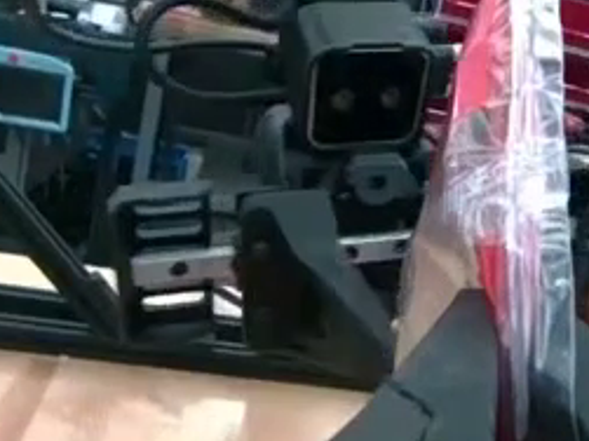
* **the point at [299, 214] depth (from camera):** 254 mm
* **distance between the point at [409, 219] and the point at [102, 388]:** 362 mm
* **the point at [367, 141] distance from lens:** 291 mm
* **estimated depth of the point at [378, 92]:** 279 mm
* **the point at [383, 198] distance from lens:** 284 mm
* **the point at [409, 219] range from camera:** 284 mm
